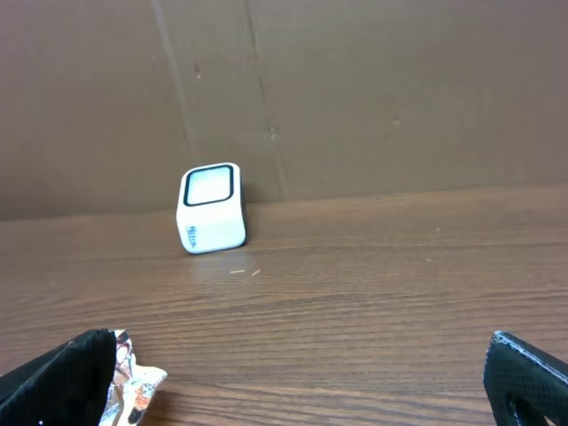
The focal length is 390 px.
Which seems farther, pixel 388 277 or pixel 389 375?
pixel 388 277

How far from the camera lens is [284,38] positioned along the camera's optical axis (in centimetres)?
55.0

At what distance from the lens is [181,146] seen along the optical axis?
2.178 ft

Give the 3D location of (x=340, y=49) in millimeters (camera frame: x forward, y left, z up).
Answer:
(541, -80, 233)

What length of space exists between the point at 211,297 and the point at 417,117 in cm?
38.5

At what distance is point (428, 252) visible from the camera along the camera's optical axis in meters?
0.451

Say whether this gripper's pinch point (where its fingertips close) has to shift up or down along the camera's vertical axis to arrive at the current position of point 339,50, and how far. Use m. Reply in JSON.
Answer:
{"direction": "up", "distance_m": 0.266}

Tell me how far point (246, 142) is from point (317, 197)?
0.149 metres

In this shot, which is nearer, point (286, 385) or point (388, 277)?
point (286, 385)

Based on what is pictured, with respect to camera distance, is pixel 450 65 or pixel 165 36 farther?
pixel 165 36

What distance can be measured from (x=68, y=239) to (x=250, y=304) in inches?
16.62

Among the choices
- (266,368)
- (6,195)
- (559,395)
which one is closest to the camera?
(559,395)

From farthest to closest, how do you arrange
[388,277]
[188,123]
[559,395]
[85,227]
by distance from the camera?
[85,227], [188,123], [388,277], [559,395]

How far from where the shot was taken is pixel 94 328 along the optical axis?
1.412 ft

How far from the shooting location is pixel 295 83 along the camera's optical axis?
0.575 metres

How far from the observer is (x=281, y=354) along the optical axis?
347 millimetres

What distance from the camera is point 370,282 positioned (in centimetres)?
42.1

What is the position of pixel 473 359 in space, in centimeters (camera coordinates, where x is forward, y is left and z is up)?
(30.5, -15.4, -11.9)

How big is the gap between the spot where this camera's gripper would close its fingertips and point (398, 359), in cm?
26.0

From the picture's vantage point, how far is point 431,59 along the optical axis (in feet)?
1.709

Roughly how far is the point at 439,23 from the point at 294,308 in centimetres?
41.5

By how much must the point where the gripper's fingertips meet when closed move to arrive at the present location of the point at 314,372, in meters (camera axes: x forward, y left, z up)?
(0.228, -0.023, -0.100)

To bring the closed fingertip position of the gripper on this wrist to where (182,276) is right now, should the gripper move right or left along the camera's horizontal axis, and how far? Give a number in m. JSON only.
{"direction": "left", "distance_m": 0.133}

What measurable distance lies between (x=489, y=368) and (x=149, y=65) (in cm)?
64.2

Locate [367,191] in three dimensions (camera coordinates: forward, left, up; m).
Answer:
(0.628, -0.138, 0.036)

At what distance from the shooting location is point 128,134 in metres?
0.676

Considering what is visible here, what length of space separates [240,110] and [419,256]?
35.3 cm
